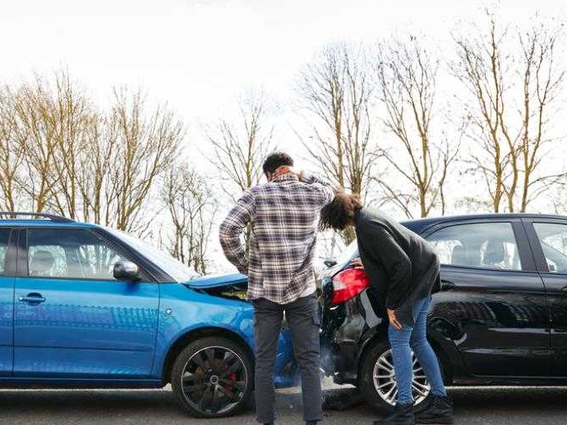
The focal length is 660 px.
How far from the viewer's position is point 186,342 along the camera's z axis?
5194mm

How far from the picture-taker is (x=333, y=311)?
5211 millimetres

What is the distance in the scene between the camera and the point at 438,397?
4878 mm

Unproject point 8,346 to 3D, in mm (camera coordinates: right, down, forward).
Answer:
(-2120, 1035, 5085)

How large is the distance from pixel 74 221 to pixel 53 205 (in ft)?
74.7

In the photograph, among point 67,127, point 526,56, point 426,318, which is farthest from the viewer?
point 67,127

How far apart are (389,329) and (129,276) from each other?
78.9 inches

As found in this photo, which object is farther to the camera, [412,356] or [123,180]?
[123,180]

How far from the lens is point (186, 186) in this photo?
37.7 metres

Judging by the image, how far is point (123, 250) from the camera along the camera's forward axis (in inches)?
212

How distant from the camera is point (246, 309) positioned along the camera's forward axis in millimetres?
5156

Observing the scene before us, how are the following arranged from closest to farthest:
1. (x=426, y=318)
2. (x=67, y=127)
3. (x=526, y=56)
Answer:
1. (x=426, y=318)
2. (x=526, y=56)
3. (x=67, y=127)

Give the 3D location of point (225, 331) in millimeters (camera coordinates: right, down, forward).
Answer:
(-451, 931, 5154)

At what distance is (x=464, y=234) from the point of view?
5330mm

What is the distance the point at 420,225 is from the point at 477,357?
3.66ft

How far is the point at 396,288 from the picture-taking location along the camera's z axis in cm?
460

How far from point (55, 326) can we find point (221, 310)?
128 centimetres

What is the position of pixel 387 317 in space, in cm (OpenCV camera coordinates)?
(79, 79, 499)

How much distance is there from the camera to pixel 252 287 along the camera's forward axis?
4255 mm

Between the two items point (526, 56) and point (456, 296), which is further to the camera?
point (526, 56)

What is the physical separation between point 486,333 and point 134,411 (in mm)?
2922

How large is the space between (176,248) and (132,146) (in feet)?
49.0

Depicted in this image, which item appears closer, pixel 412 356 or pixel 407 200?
pixel 412 356
